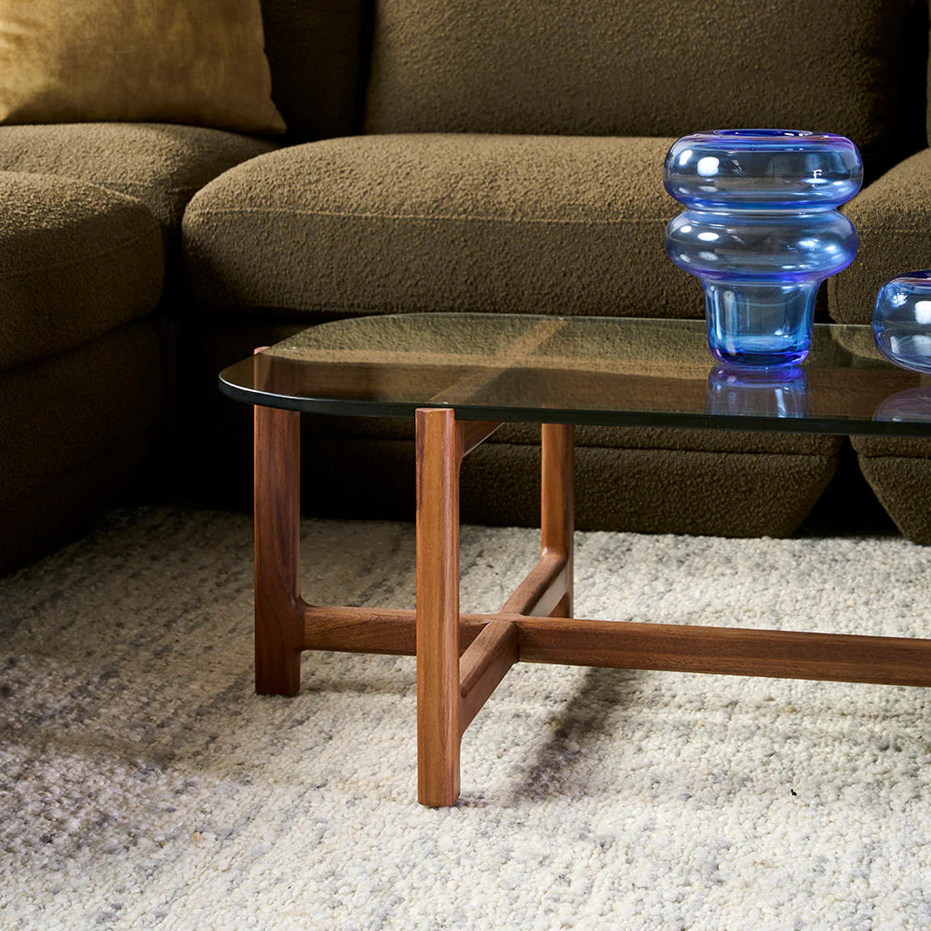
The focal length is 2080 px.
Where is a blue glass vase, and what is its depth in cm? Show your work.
Location: (762, 234)
Edges: (756, 366), (765, 129)
Size in the image = sqrt((765 - 756)^2 + (366 - 129)^2) = 237 px
Real size: about 23.6 cm
Depth = focal length * real size / size in the image = 2080 * 23.6 / 237 = 207.1 cm
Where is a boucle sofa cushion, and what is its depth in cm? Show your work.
Location: (444, 227)
Edges: (183, 227), (664, 227)
Size in the image = 664 - 183 = 481 px
Real size: about 64.7 cm
Depth = focal length * real size / size in the image = 2080 * 64.7 / 481 = 279.8 cm
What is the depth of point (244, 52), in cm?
332.3
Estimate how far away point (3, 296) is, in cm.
244.6
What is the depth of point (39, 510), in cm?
264.3
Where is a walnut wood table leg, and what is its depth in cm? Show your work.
Location: (438, 606)
Edges: (438, 408), (438, 804)
Size in the image = 804 - 408 = 396 px
Real size: about 38.5 cm
Depth = focal length * real size / size in the image = 2080 * 38.5 / 396 = 202.2 cm
